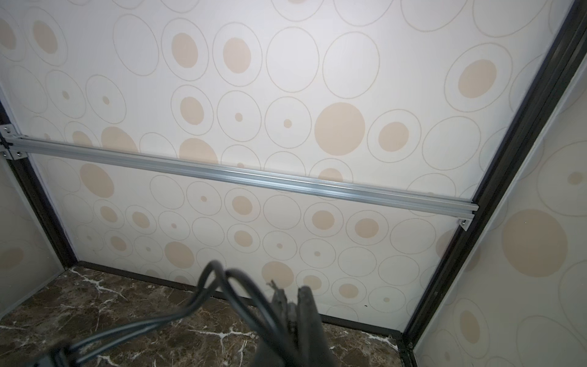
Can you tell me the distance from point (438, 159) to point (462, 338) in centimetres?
38.0

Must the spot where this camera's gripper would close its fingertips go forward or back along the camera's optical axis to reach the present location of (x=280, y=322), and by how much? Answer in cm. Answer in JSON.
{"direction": "back", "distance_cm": 2.3}

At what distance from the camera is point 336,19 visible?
0.361m

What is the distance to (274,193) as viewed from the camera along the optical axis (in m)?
0.531

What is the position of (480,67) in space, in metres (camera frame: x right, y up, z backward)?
(0.325, 0.184, -0.356)

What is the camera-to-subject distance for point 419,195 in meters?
0.447

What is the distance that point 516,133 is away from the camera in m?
0.366

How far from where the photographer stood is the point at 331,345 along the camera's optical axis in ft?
1.898

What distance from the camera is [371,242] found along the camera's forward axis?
1.775ft

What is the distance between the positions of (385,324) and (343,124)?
0.605 meters

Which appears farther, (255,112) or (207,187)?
(207,187)

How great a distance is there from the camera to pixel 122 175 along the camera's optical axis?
585 mm

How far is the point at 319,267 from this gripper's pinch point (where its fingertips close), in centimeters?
55.2

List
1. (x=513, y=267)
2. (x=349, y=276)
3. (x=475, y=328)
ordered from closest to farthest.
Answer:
1. (x=513, y=267)
2. (x=475, y=328)
3. (x=349, y=276)

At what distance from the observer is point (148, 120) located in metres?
0.502

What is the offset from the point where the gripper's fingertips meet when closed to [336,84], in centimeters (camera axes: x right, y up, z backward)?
(8.6, 22.7, -30.8)

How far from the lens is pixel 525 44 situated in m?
0.335

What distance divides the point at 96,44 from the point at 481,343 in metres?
0.994

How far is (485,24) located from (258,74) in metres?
0.393

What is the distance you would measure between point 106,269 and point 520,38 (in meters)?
1.222

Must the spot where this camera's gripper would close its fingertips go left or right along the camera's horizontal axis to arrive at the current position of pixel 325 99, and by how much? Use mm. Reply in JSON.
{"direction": "right", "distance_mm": 67}

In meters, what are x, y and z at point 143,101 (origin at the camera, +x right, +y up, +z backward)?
(-0.352, 0.174, -0.484)

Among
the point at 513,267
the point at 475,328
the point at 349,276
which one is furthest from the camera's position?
the point at 349,276

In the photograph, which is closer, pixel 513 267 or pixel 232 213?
pixel 513 267

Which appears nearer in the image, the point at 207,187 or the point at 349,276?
the point at 207,187

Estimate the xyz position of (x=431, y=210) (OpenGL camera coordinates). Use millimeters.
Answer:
(297, -59, -441)

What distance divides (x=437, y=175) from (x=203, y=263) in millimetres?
710
